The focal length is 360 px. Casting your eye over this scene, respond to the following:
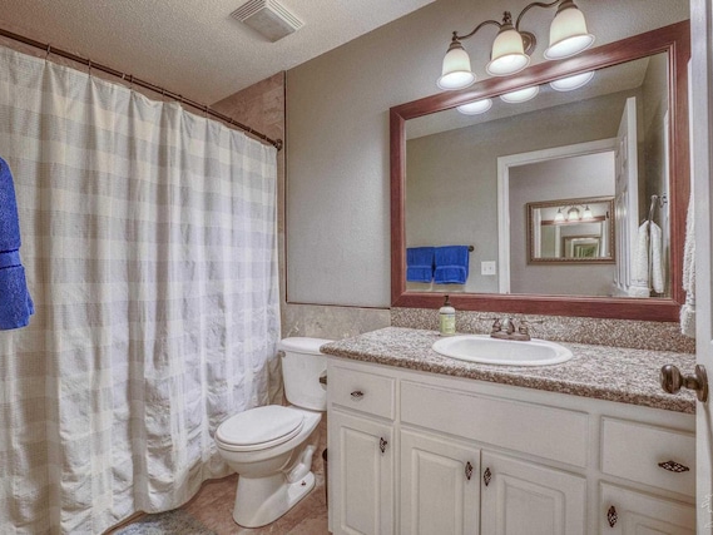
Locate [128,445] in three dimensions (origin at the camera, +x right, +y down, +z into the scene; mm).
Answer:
(-991, 777, 1594)

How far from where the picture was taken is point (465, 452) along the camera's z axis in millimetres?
1079

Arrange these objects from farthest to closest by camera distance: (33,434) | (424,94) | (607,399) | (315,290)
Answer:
(315,290) > (424,94) > (33,434) > (607,399)

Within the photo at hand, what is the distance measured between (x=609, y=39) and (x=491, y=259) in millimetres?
930

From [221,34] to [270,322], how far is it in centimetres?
163

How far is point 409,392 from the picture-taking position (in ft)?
3.91

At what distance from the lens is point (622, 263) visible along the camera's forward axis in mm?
1291

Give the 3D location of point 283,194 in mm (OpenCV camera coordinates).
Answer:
(-459, -465, 2293)

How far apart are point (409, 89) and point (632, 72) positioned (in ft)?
3.02

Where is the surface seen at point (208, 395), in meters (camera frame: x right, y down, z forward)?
(-0.76, 0.66, 1.88)

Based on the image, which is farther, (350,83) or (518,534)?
(350,83)

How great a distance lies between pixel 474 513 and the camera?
1.06 metres

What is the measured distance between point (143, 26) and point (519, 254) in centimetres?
221

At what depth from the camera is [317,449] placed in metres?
2.07

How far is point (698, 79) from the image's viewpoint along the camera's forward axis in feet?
2.03

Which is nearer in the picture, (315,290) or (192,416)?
(192,416)

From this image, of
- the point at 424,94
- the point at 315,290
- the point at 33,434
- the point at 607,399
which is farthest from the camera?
the point at 315,290

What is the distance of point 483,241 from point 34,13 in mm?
2418

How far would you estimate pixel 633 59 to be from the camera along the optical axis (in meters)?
1.25

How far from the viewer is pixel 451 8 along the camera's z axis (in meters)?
1.64

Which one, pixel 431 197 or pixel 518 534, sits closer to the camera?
pixel 518 534

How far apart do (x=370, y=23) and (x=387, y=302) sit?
4.79 ft

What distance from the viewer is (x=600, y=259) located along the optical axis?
4.38ft
